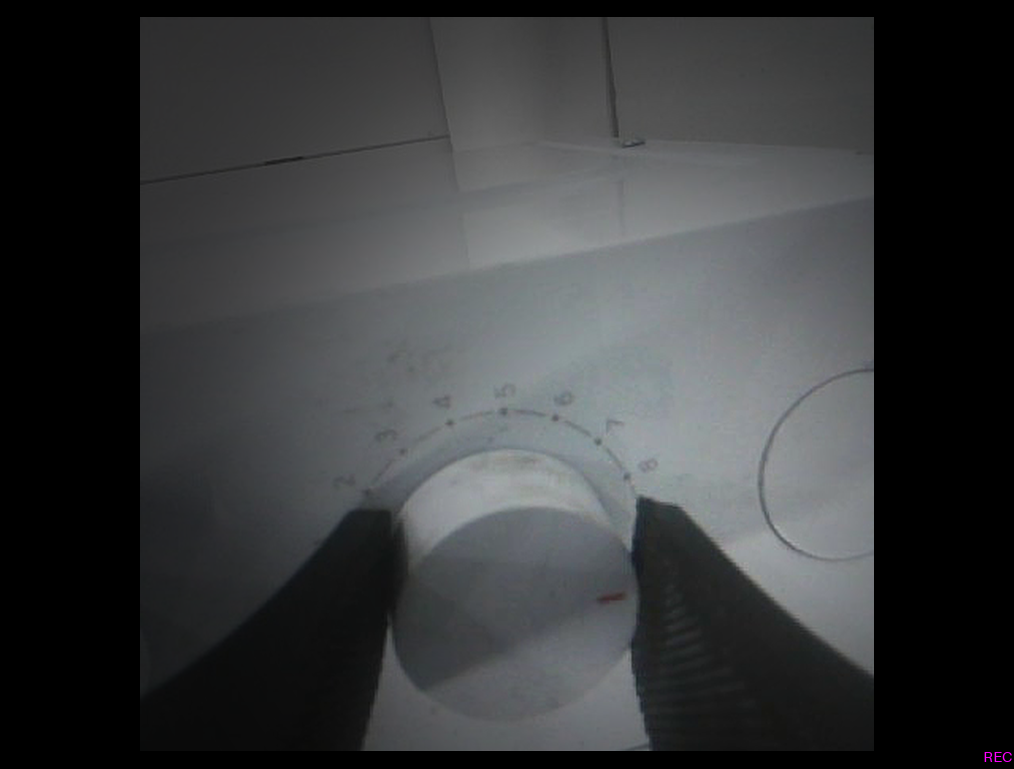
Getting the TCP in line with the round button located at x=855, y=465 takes six centimetres to the right and one centimetre up.
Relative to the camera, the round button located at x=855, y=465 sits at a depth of fourteen centimetres.
